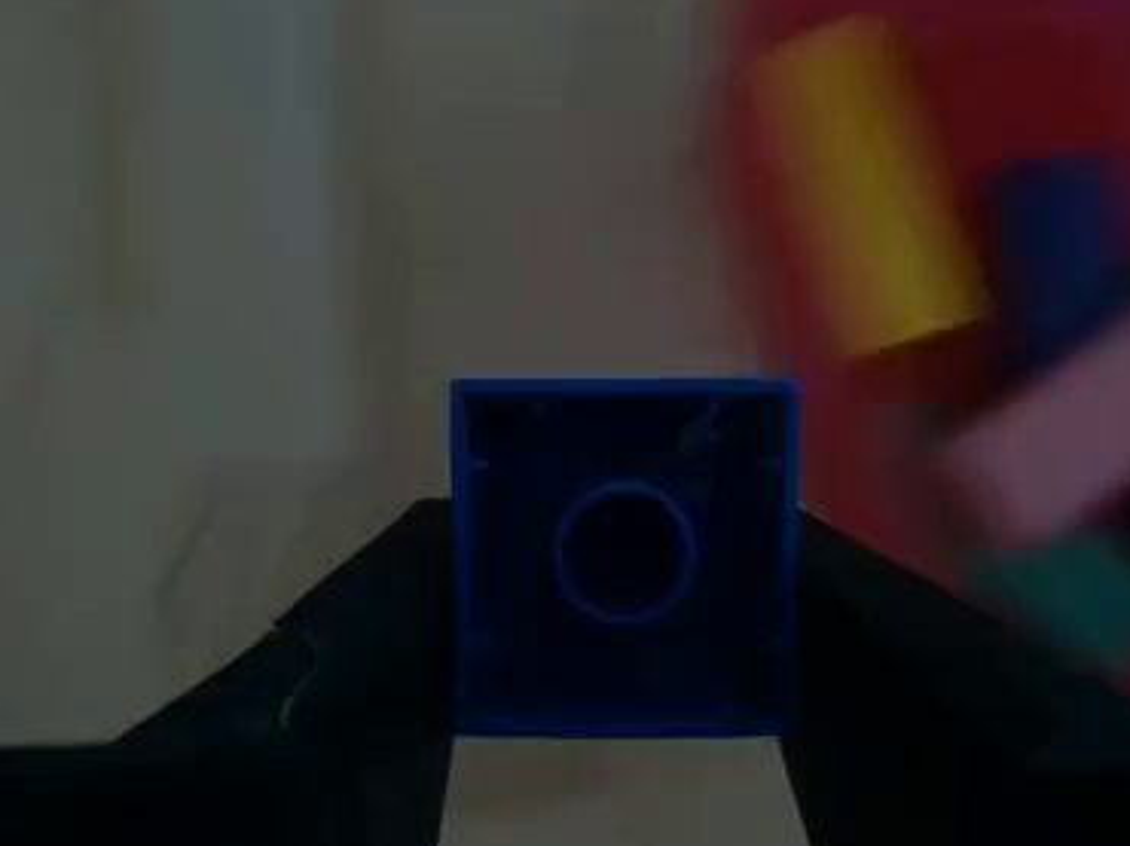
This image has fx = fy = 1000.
1. The yellow block at <835, 102> doesn't move. Which way, right or left, does the small square blue block at <624, 477> need to travel in the image to reach it?
right
2. The yellow block at <835, 102> doesn't move. Which direction in the frame, up or down, does the small square blue block at <624, 477> have to travel to reach it?
up
3. If the small square blue block at <624, 477> is the reference, is the yellow block at <835, 102> closer to the camera or farther away?
farther
